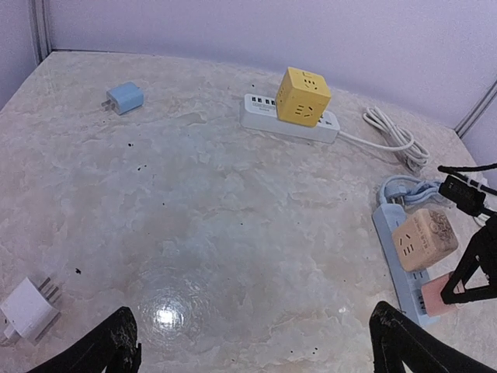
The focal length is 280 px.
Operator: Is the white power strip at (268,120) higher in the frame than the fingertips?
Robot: yep
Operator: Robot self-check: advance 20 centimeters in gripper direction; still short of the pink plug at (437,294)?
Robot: nope
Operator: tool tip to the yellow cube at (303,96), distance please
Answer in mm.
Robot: 318 millimeters
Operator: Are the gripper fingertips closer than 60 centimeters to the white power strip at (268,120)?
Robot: yep
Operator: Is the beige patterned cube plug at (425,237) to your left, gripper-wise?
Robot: nope
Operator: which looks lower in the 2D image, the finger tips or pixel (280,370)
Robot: pixel (280,370)
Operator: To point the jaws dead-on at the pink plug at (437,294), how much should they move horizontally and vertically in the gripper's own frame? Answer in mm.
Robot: right: 204 millimeters, down: 120 millimeters
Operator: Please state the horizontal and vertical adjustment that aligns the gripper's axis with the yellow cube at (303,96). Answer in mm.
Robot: right: 73 millimeters, up: 41 millimeters
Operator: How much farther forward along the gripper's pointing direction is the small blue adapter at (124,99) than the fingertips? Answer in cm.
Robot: 30.3 centimeters
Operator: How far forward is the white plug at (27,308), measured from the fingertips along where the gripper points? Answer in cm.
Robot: 3.9 centimeters
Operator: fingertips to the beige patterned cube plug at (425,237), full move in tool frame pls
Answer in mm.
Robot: right: 194 millimeters, down: 76 millimeters, forward: 143 millimeters
